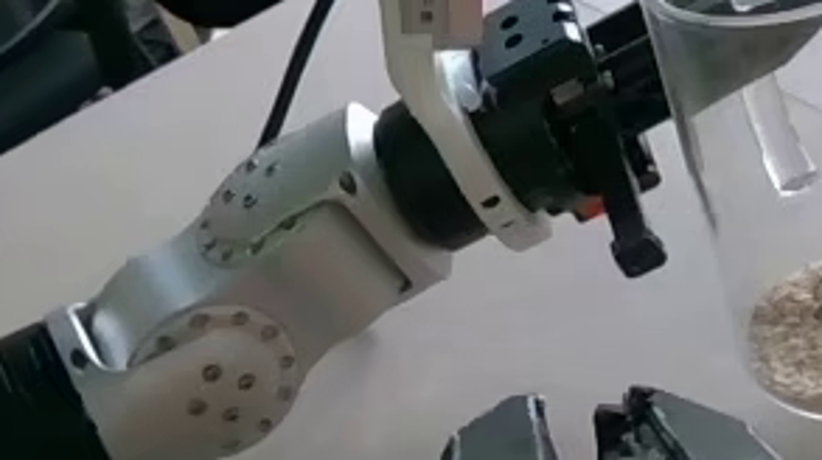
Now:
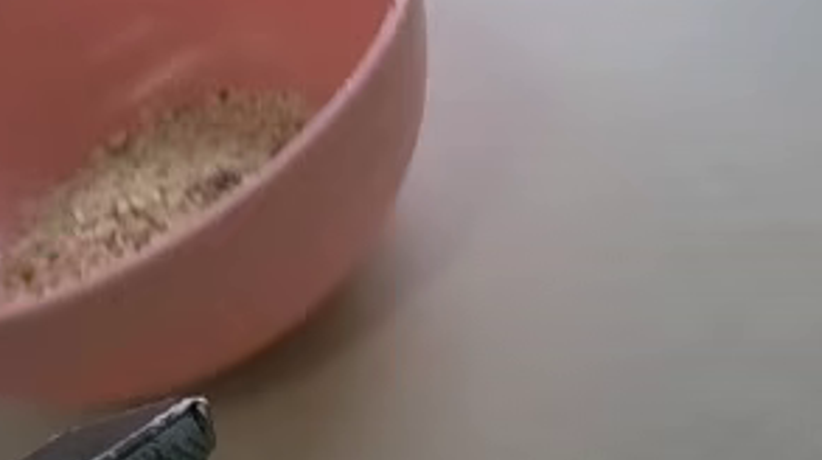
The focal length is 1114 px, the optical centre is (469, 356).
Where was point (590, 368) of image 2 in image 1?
out of view
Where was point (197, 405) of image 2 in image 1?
on the gripper
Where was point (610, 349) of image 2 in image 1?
out of view
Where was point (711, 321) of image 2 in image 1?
out of view
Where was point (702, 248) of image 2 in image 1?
out of view
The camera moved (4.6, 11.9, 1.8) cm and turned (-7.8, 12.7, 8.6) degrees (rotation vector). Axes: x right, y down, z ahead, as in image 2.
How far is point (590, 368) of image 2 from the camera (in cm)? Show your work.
Same point in image 1: out of view, so can't triangulate
Depth ≈ 19.9 cm
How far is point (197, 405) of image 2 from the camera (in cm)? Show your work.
Same point in image 1: it moves with the camera, so can't triangulate
Depth ≈ 9.9 cm
